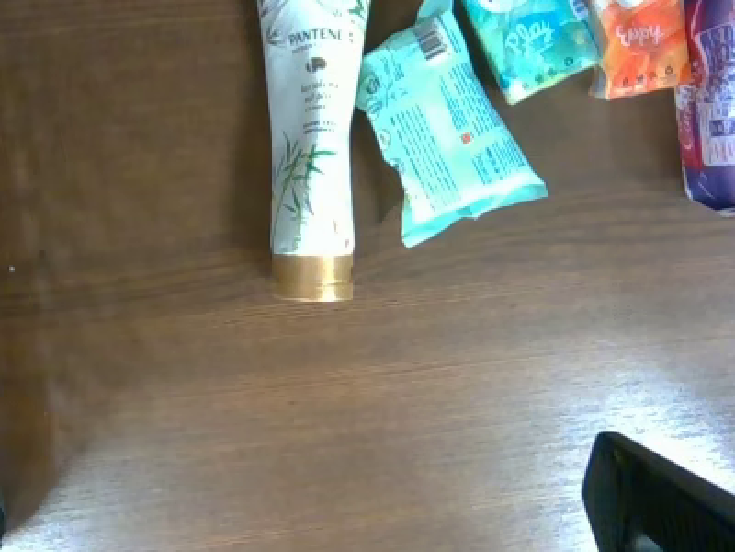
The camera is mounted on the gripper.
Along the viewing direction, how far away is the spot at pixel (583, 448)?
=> 0.422 metres
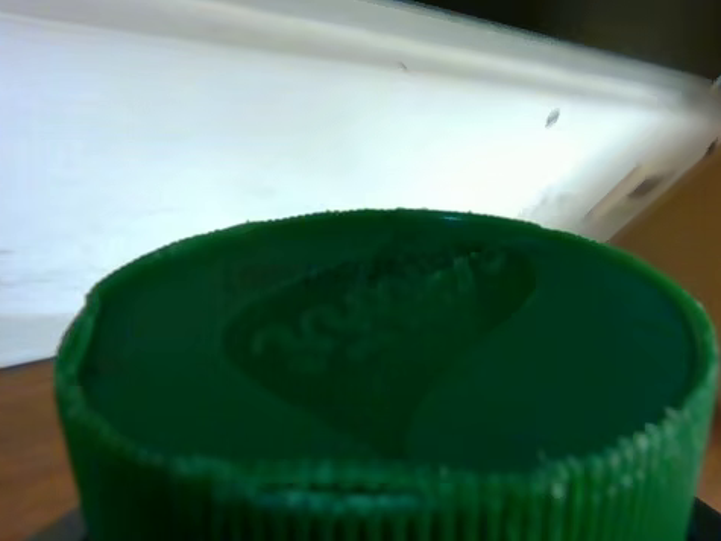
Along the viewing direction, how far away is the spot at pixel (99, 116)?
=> 0.315 metres
